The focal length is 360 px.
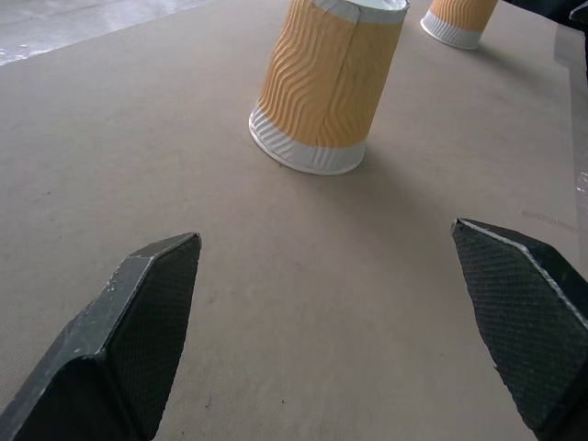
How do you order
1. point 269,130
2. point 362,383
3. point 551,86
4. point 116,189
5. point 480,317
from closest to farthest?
point 480,317, point 362,383, point 116,189, point 269,130, point 551,86

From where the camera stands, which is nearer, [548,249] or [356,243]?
[548,249]

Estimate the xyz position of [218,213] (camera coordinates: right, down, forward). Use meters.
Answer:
(-0.034, -0.004, 0.162)

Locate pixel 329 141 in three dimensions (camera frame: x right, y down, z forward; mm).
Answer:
(19, -42, 190)

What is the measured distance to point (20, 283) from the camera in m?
0.123

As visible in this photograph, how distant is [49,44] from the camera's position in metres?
0.215

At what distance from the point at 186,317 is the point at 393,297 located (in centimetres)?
9.3

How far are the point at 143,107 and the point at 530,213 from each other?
0.234m

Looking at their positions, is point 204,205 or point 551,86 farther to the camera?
point 551,86

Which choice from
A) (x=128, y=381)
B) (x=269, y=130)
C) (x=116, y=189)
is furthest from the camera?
(x=269, y=130)

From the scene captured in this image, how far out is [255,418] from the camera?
113 millimetres

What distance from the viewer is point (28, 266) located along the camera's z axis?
12.7 cm

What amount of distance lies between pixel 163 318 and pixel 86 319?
1.5 centimetres

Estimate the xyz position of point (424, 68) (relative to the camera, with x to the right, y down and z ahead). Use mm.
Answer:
(118, -141, 328)

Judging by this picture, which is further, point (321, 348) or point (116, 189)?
point (116, 189)

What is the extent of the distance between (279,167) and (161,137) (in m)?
0.062

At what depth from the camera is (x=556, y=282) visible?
6.4 centimetres

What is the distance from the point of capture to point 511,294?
75 millimetres

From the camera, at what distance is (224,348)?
12.5cm

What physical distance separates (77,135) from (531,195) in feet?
0.871

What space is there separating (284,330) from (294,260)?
32 millimetres

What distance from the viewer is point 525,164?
0.844ft

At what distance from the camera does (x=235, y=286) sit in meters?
0.141
